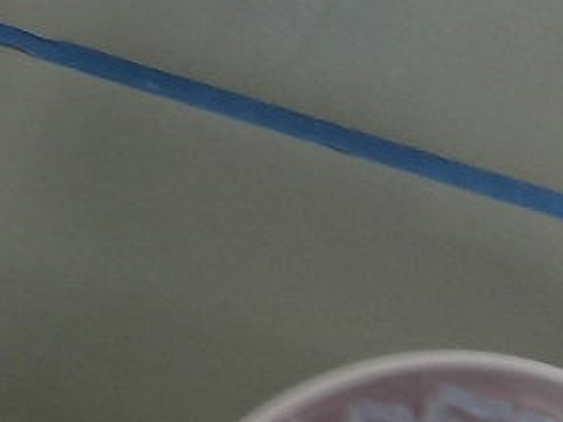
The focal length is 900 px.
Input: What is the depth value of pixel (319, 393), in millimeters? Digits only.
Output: 250
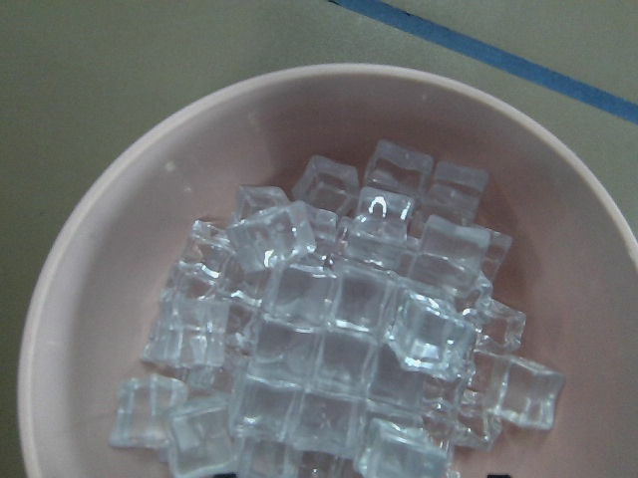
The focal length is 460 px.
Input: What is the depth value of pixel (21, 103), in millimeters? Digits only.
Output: 232
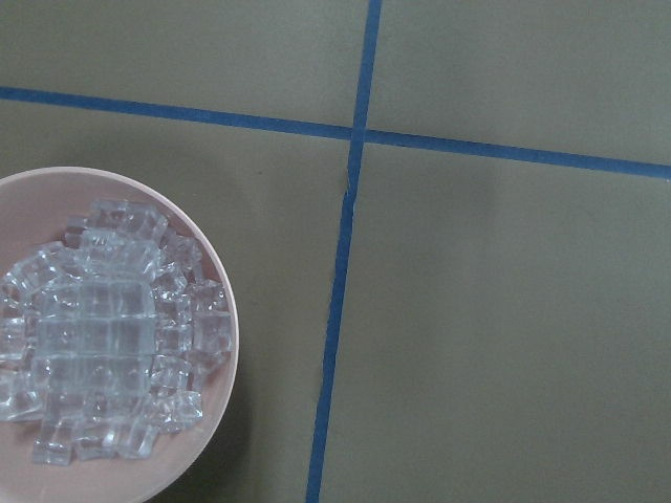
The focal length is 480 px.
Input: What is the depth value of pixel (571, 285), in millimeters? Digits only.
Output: 371
